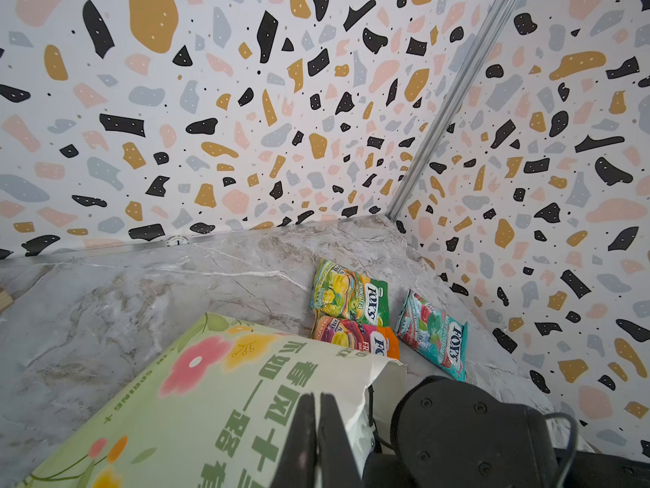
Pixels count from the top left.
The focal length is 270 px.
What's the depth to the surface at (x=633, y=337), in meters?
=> 0.488 meters.
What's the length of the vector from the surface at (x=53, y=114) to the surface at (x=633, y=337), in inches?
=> It's about 37.6 inches.
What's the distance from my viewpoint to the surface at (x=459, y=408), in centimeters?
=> I'd say 14.3 centimeters.
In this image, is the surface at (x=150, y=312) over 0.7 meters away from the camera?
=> no
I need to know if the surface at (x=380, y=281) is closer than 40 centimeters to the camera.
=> no
